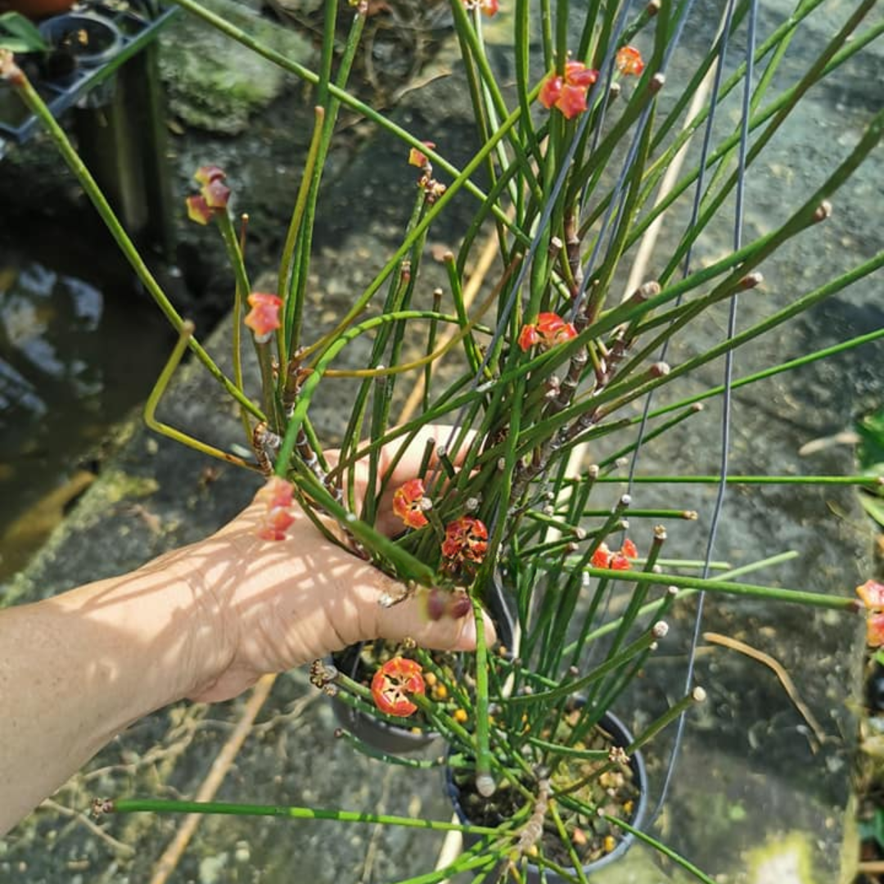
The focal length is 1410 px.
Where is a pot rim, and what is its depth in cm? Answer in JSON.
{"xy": [636, 818], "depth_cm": 76.1}
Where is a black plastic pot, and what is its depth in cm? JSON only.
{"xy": [371, 723], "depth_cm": 81.9}
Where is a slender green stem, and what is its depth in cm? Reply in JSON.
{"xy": [286, 814], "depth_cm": 63.0}
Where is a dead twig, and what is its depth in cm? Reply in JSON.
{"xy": [779, 675], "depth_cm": 99.1}
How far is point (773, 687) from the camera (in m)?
0.986
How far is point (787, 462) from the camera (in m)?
1.113
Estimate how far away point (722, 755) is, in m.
0.950
